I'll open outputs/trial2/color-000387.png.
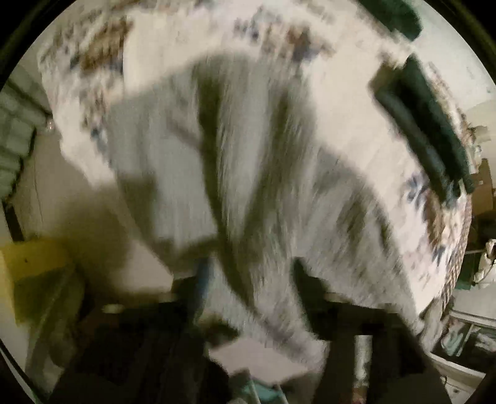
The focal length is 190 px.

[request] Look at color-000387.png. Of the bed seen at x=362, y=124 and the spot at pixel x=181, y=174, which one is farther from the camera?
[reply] The bed seen at x=362, y=124.
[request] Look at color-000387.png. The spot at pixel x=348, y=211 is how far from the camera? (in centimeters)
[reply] 24.3 cm.
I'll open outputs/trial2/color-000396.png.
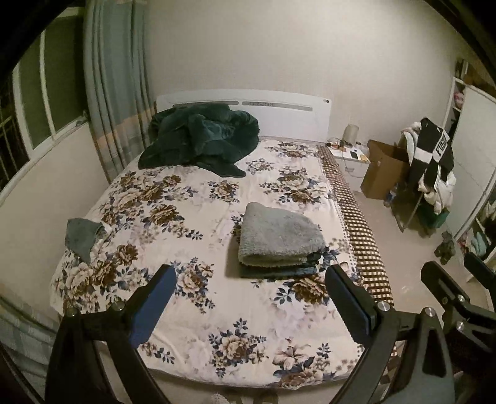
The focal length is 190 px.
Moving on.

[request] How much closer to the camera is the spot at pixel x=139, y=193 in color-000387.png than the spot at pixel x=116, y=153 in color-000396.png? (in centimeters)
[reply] 116.1 cm.
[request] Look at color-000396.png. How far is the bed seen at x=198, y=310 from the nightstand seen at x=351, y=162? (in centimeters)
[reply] 191.2 cm.
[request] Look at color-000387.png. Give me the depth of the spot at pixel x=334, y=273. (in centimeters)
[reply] 23.8 cm.
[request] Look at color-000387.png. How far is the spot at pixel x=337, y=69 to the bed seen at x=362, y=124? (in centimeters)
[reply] 12.5 cm.
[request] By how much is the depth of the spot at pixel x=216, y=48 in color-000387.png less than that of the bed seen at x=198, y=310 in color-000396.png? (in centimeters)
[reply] 41.4 cm.
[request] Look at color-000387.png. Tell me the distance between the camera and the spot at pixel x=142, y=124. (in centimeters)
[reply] 21.2 cm.
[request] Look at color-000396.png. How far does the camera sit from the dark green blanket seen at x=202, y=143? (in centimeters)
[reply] 129.1 cm.
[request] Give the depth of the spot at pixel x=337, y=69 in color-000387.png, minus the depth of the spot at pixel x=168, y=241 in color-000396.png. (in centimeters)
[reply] -60.6 cm.
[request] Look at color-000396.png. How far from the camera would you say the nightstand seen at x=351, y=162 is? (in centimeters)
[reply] 173.7 cm.
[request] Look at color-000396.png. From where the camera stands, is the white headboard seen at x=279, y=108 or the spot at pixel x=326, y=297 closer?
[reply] The spot at pixel x=326, y=297.
